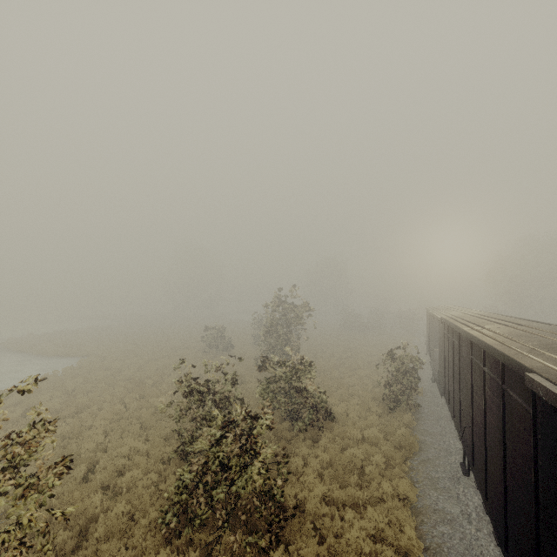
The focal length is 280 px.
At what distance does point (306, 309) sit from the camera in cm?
1927

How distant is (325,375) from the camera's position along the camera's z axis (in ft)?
64.6

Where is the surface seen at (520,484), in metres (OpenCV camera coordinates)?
(3.69, 3.14, 4.25)

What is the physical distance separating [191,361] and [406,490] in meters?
19.1

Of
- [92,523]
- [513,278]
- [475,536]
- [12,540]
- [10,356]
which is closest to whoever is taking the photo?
[12,540]

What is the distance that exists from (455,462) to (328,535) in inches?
218

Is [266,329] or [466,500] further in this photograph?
[266,329]

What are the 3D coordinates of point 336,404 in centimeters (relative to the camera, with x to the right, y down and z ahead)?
(317, 689, 1526)

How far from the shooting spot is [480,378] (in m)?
6.50

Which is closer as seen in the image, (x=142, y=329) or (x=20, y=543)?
(x=20, y=543)

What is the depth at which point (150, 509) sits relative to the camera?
759cm

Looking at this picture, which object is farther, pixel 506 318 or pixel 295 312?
pixel 295 312

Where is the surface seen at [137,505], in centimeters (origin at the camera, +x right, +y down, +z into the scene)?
(-407, 657, 807)

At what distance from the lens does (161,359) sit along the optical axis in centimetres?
2409

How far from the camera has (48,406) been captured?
46.4ft

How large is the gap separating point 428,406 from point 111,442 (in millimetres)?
15279

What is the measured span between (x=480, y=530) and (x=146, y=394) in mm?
15908

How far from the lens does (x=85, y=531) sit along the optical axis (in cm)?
742

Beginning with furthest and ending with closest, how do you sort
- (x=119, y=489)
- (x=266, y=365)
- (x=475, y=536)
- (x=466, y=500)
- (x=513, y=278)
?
(x=513, y=278), (x=266, y=365), (x=119, y=489), (x=466, y=500), (x=475, y=536)
